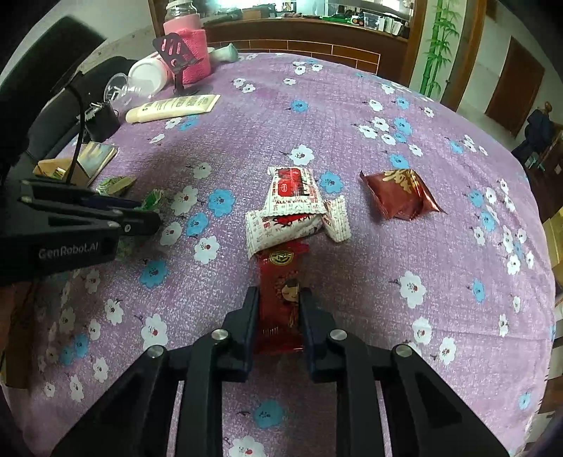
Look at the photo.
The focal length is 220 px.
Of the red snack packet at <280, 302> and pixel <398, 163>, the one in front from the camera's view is the red snack packet at <280, 302>.
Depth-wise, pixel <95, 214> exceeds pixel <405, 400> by 49 millimetres.
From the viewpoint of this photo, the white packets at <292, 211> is 124 millimetres away.
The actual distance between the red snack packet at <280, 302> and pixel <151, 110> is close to 289 millimetres.
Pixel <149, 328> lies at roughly 112 millimetres from the camera.
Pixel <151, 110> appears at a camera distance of 218 millimetres.
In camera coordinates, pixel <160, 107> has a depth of 218 millimetres.
